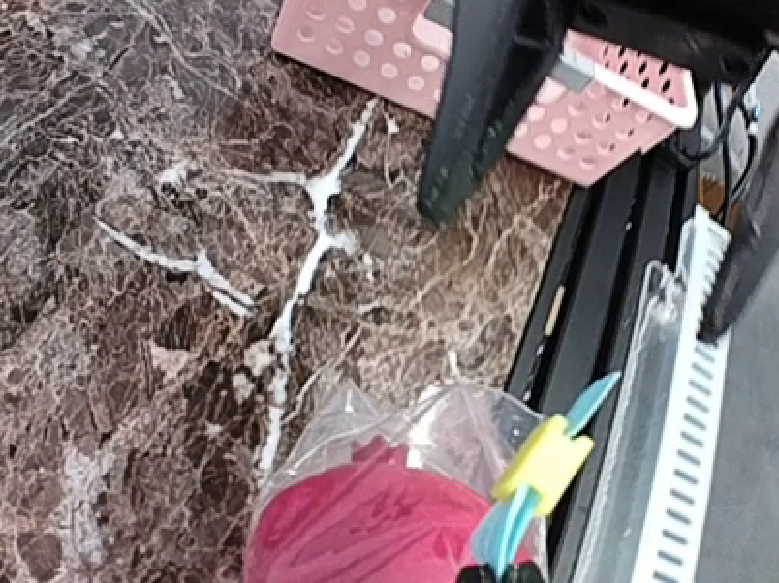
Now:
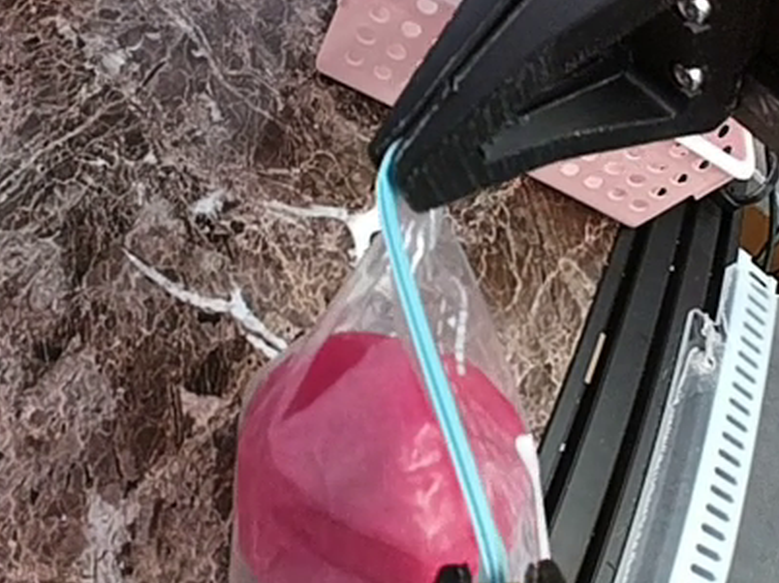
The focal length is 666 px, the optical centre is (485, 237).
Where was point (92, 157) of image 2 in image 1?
[62, 136]
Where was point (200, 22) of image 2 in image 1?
[161, 10]
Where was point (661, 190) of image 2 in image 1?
[610, 146]
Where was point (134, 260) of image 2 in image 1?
[104, 227]
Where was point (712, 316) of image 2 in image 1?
[671, 268]
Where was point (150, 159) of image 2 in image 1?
[117, 135]
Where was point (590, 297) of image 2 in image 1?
[546, 252]
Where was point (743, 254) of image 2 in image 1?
[700, 211]
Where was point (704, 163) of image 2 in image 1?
[649, 115]
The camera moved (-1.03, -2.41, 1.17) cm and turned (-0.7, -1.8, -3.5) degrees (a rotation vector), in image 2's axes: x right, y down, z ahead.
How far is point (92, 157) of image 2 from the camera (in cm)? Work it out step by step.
Same point in image 1: (62, 136)
Lens distortion: too large to triangulate
Depth ≈ 22.7 cm
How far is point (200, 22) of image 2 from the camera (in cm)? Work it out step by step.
Same point in image 1: (161, 10)
Lens distortion: too large to triangulate
Depth ≈ 27.9 cm
